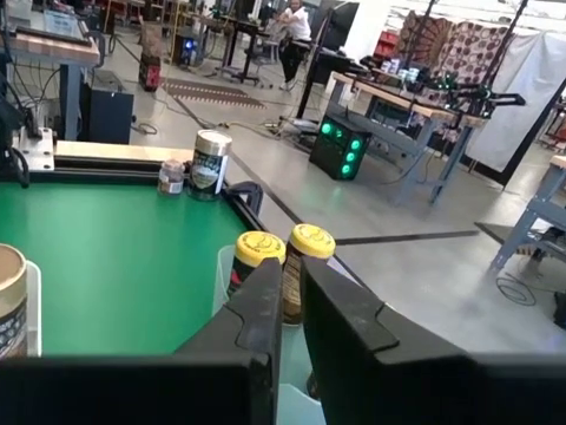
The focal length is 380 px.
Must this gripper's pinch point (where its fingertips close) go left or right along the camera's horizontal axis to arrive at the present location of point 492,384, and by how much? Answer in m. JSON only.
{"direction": "right", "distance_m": 0.019}

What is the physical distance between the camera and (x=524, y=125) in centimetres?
423.2

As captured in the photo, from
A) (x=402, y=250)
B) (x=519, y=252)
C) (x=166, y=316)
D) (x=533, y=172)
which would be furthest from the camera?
(x=533, y=172)

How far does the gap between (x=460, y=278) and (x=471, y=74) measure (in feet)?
7.158

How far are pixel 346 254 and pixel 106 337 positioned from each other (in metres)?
2.123

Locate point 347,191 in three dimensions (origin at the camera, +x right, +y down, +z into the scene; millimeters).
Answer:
(547, -180, 3384)

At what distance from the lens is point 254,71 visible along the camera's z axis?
573.5 centimetres

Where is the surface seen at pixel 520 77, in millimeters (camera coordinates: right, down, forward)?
(2472, -1414, 4190)

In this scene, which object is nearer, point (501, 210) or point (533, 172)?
point (501, 210)

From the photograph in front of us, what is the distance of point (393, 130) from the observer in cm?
341.1

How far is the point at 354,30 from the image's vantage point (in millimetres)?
3804

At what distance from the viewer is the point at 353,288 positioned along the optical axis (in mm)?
85

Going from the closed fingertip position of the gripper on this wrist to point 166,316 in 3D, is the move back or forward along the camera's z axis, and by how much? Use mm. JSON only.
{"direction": "forward", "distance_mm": 295}

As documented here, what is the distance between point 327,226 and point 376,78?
1598 mm

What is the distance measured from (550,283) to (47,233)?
3.307 m

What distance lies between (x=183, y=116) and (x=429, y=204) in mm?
2654

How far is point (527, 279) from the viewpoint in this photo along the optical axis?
2.860 meters

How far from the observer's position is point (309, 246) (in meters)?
0.403

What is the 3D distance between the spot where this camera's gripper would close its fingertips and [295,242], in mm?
300

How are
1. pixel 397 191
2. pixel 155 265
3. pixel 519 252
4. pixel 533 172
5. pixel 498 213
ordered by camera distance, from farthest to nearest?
1. pixel 533 172
2. pixel 498 213
3. pixel 397 191
4. pixel 519 252
5. pixel 155 265

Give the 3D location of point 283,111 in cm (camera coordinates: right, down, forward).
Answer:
(-0.5, -135.9, 516.1)

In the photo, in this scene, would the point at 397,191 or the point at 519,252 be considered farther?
the point at 397,191

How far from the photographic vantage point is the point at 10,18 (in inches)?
61.34

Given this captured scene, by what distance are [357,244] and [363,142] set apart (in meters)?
1.290

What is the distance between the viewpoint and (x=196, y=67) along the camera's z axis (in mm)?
5680

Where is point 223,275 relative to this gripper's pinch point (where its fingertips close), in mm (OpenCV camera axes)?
(-63, 47, 279)

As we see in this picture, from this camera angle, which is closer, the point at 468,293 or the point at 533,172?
the point at 468,293
